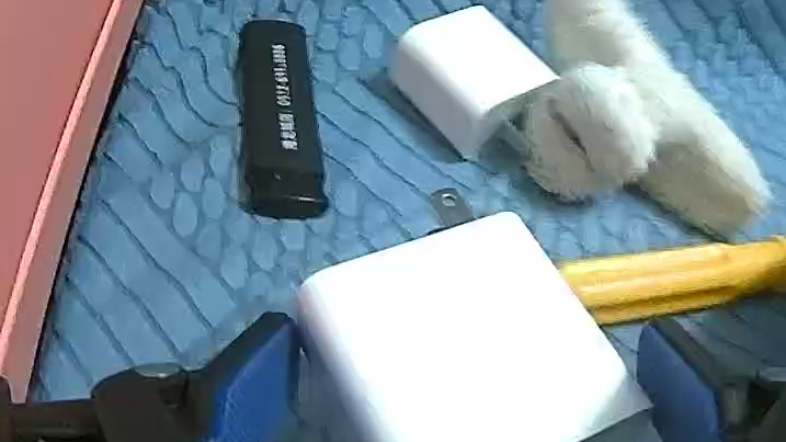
Mirror the photo across its vertical centre line. From the white fluffy toy, which way is the large white charger @ (468, 362) now, right or left?
right
Approaching the black lighter to sweep it over to the small white charger @ (468, 78): come at it from the right or left, in camera terms?
left
If the camera pans left, does the white fluffy toy leave the frame earlier or later than whatever is at the centre right now?
earlier
Pick the item nearer the photo's left edge: the large white charger @ (468, 362) or the black lighter?
the black lighter
